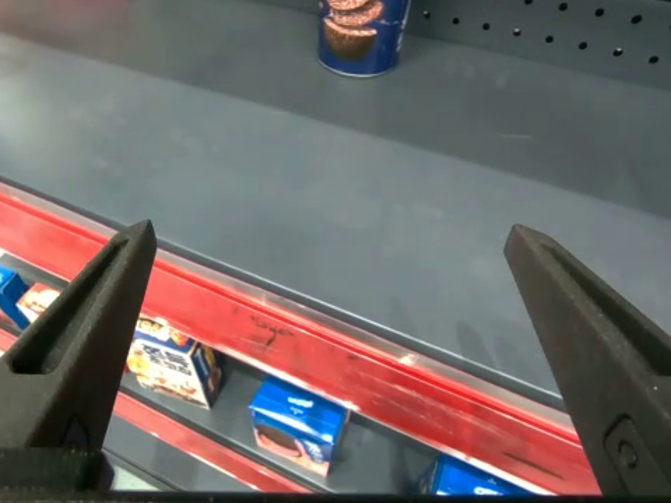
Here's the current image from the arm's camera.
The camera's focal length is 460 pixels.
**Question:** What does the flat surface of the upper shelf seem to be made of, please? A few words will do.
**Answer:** Painted metal, it seems

**Question:** the depth at the grey shelf seen at x=443, y=210? Measure in m.
**Answer:** 0.309 meters

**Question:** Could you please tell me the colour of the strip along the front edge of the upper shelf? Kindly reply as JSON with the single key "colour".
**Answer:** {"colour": "red"}

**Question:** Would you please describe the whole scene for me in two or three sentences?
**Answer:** The photo looks down at store-style shelving between two dark gripper fingers. The upper shelf is mostly empty apart from a partly visible cylindrical container near the back. Below it, several small packaged boxes sit on a lower shelf.

**Question:** dist the spot at x=248, y=55 to the grey shelf seen at x=443, y=210? Measure in m.
**Answer:** 0.237 meters

**Question:** Need the closer of the spot at x=325, y=470 and the spot at x=624, y=273 to the camera.
**Answer:** The spot at x=624, y=273

